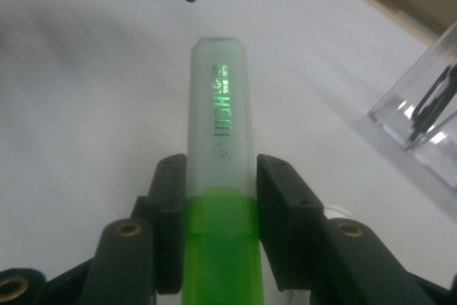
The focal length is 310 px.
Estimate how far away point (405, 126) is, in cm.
23.3
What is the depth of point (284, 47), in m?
0.286
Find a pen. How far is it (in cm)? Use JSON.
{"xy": [443, 91], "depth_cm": 20.5}
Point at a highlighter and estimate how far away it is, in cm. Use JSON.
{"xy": [220, 222], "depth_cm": 7.8}
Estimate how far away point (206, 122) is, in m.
0.093
